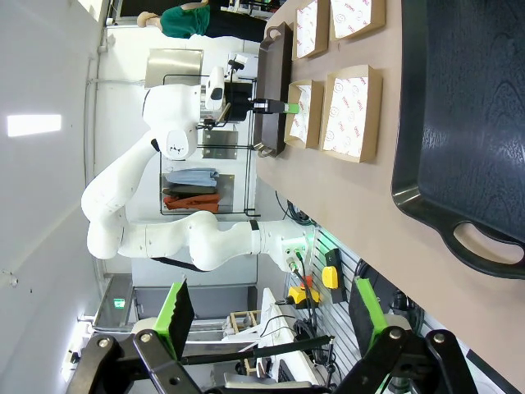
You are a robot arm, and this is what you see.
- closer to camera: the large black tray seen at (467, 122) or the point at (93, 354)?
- It's the point at (93, 354).
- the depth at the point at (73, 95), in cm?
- It's about 294.0 cm away.
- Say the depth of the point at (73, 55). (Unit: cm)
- The point at (73, 55) sits about 270.1 cm away.
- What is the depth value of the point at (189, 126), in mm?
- The depth is 620 mm.
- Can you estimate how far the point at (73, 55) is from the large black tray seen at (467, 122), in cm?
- approx 387.7 cm
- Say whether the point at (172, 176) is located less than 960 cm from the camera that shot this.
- Yes
